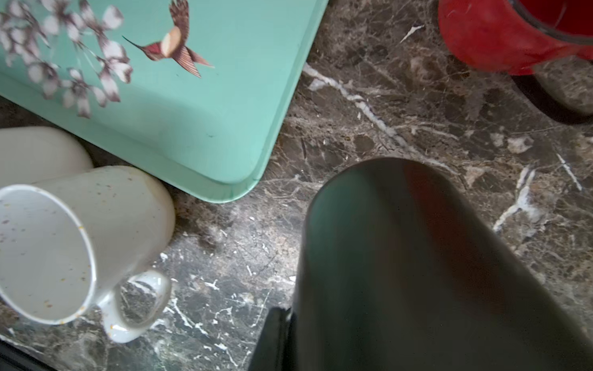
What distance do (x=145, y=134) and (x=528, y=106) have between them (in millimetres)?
308

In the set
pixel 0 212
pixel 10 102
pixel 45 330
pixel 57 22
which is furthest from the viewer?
pixel 45 330

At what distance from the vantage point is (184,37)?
0.711 ft

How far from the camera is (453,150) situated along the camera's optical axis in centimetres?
20.2

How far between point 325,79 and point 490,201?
0.154 meters

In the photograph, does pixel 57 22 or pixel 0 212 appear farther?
pixel 57 22

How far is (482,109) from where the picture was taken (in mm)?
192

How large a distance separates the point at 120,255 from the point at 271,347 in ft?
0.513

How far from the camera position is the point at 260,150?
0.740ft

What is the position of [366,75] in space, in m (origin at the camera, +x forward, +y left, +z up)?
(0.202, -0.054, 0.080)

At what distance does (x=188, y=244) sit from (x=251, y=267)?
0.215 feet

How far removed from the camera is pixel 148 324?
195mm

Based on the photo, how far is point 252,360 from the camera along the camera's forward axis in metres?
0.072

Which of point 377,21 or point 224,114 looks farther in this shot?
point 224,114

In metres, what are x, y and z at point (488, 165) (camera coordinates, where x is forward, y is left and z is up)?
(0.200, -0.144, 0.014)

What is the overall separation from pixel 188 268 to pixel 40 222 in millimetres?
119

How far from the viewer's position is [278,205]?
23.7 centimetres

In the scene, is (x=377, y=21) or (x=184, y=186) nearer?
(x=377, y=21)

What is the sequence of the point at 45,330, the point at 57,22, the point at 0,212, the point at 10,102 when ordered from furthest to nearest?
the point at 45,330 > the point at 10,102 > the point at 57,22 > the point at 0,212

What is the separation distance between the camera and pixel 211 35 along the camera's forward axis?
0.697 feet

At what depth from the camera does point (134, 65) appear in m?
0.230

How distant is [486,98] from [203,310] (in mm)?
302

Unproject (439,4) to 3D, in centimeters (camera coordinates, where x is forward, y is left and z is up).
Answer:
(17.6, -9.8, 11.7)
